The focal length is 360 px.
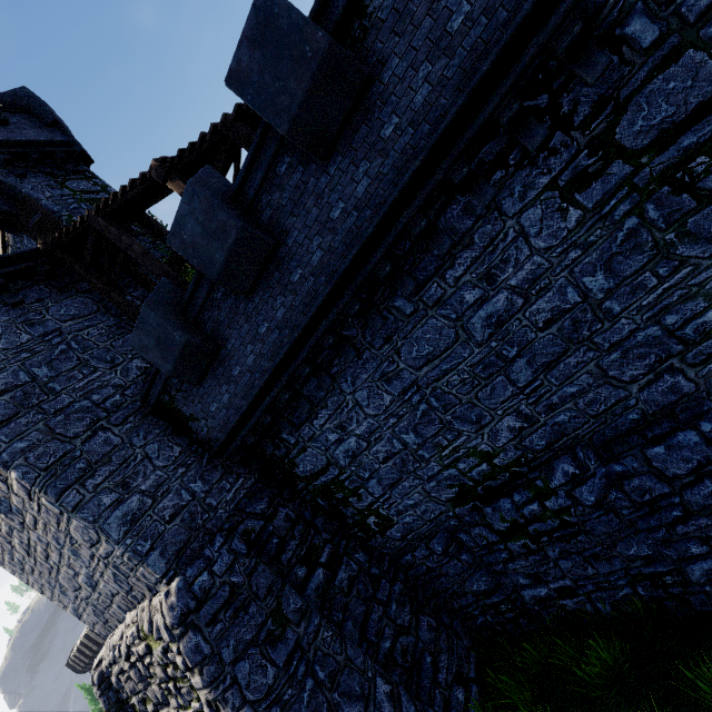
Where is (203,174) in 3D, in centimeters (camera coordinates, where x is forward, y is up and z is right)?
(679, 347, -292)

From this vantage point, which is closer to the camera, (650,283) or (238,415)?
(650,283)

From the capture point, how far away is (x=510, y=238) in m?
6.19

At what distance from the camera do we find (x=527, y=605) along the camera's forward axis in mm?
9250

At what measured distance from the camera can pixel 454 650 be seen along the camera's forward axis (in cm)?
954

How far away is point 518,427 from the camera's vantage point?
305 inches

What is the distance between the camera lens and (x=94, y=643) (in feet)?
74.2

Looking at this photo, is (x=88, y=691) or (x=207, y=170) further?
(x=88, y=691)

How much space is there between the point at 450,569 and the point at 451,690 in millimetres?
2600

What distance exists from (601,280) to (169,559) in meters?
10.6

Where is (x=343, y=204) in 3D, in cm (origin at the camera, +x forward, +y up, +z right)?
(621, 265, -22)

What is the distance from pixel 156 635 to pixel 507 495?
9.06 meters

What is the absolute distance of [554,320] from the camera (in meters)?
6.58

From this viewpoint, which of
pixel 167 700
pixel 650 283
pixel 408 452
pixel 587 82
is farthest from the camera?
pixel 167 700

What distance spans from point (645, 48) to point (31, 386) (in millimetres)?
13535

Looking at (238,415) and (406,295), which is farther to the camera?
(238,415)

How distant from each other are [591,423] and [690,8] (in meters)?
6.41

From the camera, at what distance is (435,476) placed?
8961 mm

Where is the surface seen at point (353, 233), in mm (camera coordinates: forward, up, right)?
(6383, 2204, -50)

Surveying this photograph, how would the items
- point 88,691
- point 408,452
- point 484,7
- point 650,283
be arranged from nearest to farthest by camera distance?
point 484,7, point 650,283, point 408,452, point 88,691

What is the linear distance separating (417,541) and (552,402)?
568 centimetres

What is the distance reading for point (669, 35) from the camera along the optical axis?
15.3 feet

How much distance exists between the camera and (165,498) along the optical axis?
29.3 feet
